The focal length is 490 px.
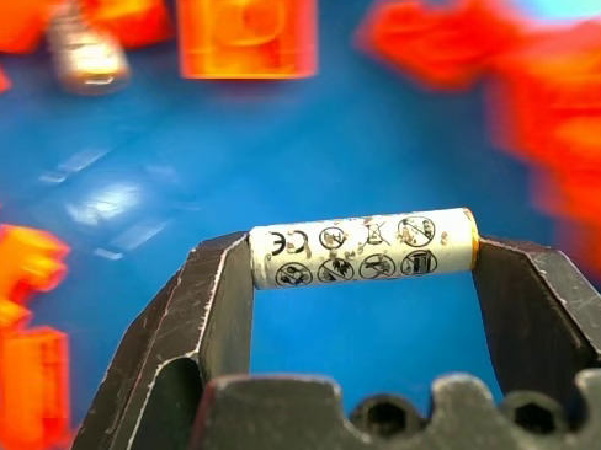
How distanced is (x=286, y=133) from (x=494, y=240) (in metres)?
0.081

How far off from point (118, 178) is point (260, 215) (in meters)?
0.045

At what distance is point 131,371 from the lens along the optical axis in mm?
64

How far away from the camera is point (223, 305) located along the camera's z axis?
7.6 centimetres

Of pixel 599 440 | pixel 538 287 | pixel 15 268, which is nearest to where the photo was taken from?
pixel 599 440

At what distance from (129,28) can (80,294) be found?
0.081 m

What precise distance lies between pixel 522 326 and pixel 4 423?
12.2 centimetres

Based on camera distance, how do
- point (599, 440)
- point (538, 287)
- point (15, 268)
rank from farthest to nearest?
point (15, 268)
point (538, 287)
point (599, 440)

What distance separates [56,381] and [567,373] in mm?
123

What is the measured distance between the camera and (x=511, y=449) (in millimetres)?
49

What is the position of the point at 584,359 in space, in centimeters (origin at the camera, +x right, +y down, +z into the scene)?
(3.7, 1.8, 6.1)

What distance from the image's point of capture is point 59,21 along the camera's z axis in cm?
14.6

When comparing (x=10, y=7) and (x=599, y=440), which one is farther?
(x=10, y=7)

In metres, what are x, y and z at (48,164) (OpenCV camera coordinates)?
(-0.076, -0.018, 0.152)

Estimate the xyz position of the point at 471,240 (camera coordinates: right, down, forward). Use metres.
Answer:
(0.035, 0.003, 0.099)

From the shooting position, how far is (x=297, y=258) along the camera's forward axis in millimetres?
102

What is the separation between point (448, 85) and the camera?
6.08 inches

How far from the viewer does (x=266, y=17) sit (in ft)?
0.474

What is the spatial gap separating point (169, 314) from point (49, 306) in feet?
0.285

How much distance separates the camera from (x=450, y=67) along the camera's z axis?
152 mm

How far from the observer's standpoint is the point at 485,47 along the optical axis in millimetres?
146

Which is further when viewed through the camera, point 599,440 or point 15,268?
point 15,268

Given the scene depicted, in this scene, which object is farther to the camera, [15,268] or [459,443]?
[15,268]
